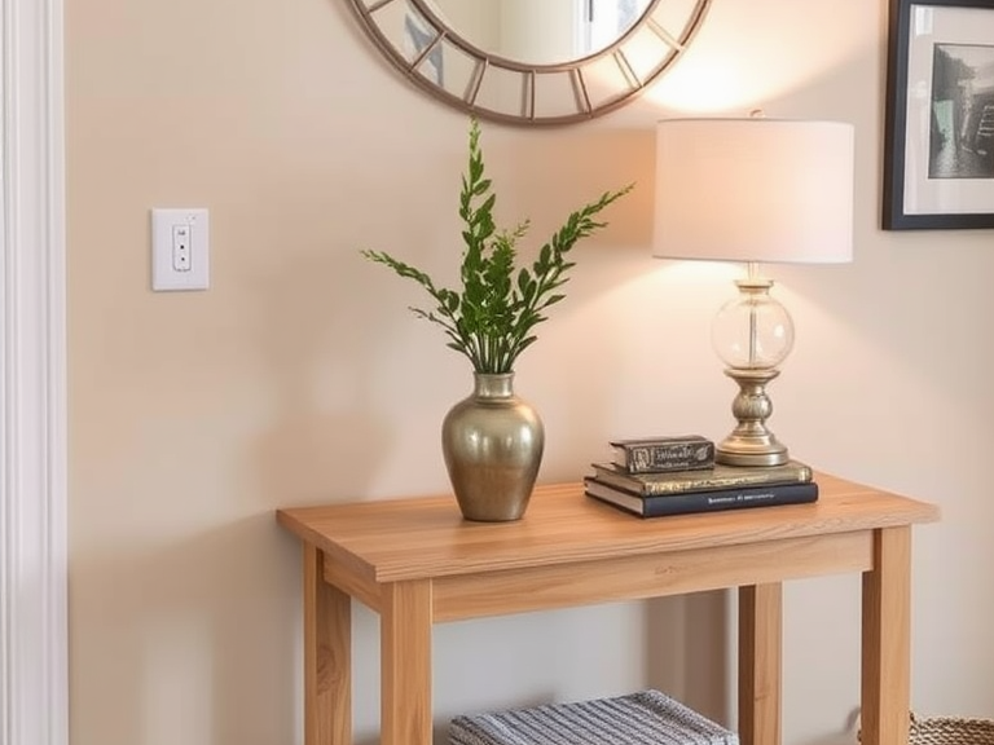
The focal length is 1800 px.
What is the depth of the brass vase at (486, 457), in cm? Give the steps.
Endpoints: (490, 374), (490, 523)
True size: about 21.5 cm
Size in the image = 523 - 374 = 149 px
Depth = focal length * true size / size in the image = 1800 * 21.5 / 149 = 259.7 cm
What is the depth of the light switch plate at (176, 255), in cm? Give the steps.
Endpoints: (180, 208), (180, 291)
True size: about 12.2 cm
Size in the image = 291 - 208 = 83 px
Depth = focal length * true size / size in the image = 1800 * 12.2 / 83 = 264.6 cm
